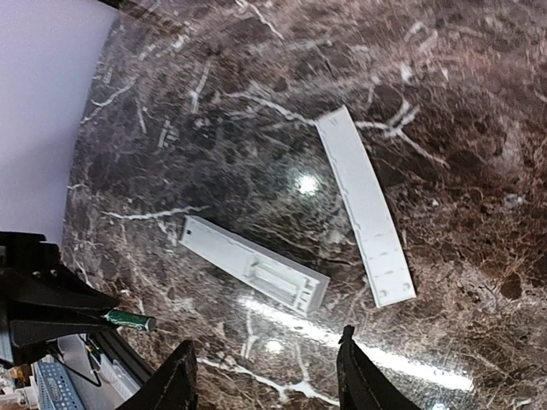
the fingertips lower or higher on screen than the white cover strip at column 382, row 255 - lower
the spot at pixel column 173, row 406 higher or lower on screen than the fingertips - lower
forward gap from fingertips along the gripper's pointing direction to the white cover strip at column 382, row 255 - 3.7 in
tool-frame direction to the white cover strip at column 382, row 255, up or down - down
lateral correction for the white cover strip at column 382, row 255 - right
